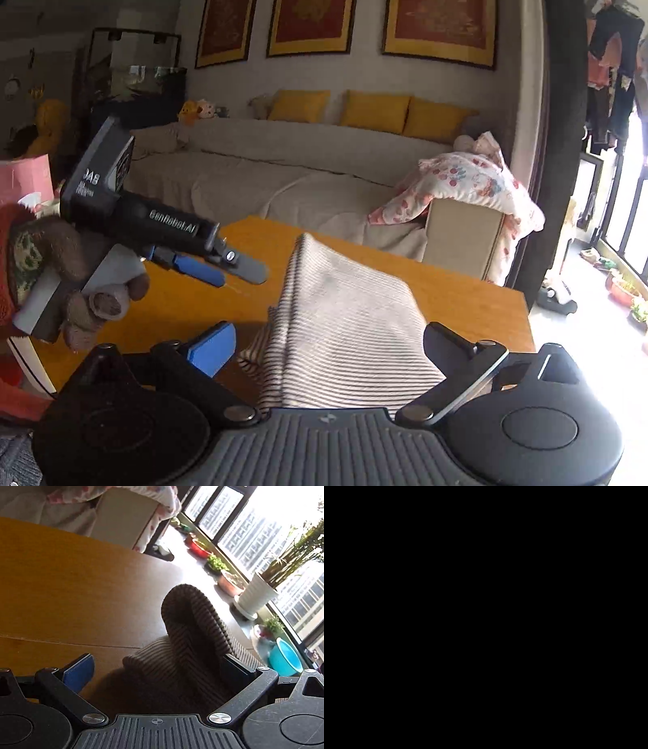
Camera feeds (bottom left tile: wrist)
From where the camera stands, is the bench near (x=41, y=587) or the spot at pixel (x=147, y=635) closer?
The bench near (x=41, y=587).

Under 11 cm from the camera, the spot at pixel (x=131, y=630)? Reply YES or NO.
NO.

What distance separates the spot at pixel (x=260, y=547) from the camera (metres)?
About 2.421 m.

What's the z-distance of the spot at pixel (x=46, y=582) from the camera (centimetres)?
About 24.9 cm.

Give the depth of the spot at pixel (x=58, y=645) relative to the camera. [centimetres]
About 20.1 cm.

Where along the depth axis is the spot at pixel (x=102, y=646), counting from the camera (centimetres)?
About 23.4 cm.

